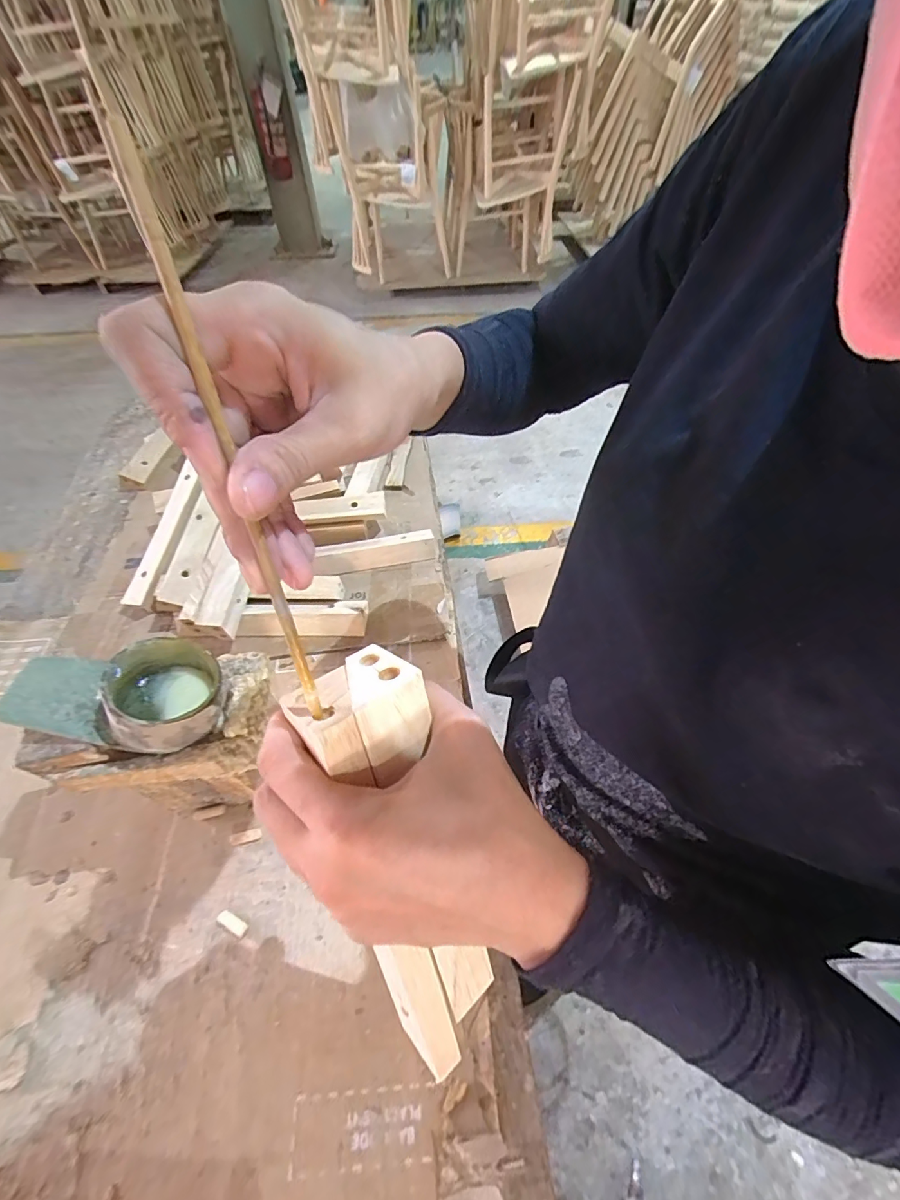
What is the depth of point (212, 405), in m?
0.15
